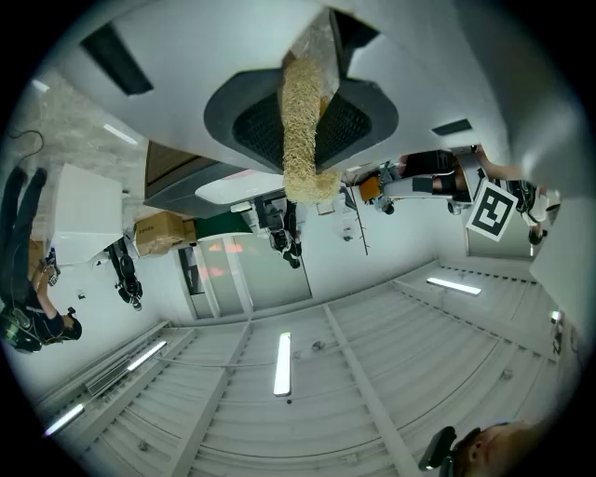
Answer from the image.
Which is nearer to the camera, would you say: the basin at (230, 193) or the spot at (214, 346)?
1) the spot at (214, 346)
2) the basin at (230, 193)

2)

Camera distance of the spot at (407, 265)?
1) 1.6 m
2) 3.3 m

2)

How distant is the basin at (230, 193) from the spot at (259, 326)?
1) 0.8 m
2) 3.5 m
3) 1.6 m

2)

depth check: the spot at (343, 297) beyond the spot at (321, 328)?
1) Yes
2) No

1)

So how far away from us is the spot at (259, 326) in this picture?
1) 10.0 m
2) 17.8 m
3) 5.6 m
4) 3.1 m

4)

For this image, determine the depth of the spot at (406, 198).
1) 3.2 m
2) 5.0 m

1)

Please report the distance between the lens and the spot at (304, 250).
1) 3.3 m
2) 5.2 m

1)

